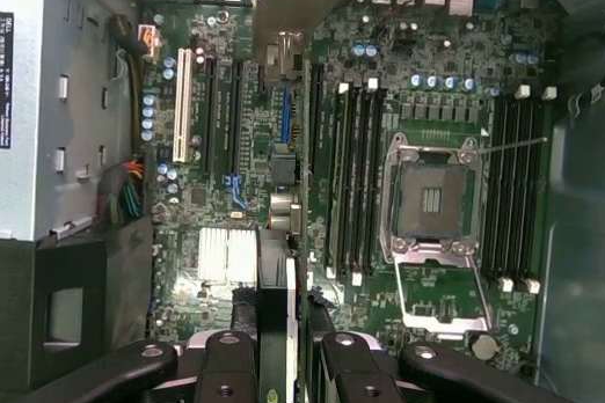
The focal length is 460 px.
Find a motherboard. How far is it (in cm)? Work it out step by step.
Pixel: (412, 126)
Opposite edges: (152, 159), (545, 182)
Size in pixels = √((545 − 152)² + (182 − 159)²) = 394 px
True size ≈ 30.7 cm
Depth = focal length × true size ÷ size in pixels = 460 × 30.7 ÷ 394 = 35.8 cm
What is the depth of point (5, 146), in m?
0.216
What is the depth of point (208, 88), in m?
0.351
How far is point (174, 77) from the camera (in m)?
0.352
